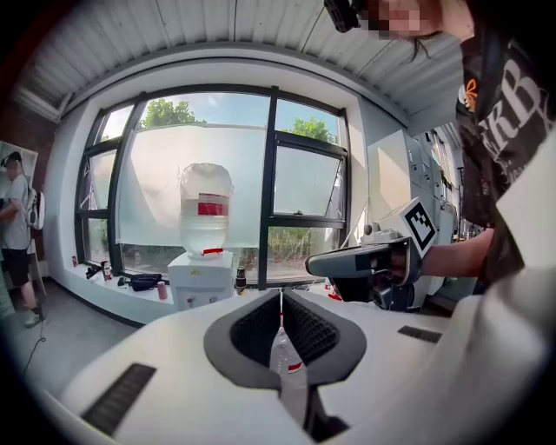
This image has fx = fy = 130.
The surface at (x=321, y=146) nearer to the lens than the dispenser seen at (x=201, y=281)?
No.

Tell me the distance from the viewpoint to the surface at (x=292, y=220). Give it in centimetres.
The camera is 129.3 centimetres from the surface at (x=292, y=220).

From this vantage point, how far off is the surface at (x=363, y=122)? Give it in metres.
1.112 metres or so.

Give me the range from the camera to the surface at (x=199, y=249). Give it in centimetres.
58.3 centimetres, roughly.

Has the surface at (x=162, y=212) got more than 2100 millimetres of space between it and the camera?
No.

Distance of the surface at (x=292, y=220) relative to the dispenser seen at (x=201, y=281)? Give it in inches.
Roughly 37.6 inches in a straight line.

